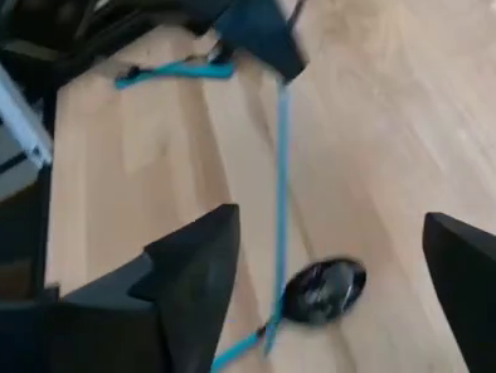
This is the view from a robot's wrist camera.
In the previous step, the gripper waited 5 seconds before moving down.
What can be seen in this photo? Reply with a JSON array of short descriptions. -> ["light wooden surface", "dark gripper fingers", "glossy black oval object", "thin blue strips"]
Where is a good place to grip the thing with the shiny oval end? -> By its thin blue part
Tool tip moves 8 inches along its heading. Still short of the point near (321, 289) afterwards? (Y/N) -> N
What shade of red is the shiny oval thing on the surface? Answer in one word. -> Black
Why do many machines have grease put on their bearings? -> Grease cuts friction and wear so the parts turn smoothly.
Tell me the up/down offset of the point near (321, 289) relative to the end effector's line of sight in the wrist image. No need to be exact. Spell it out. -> down four inches
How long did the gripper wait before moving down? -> 5 seconds
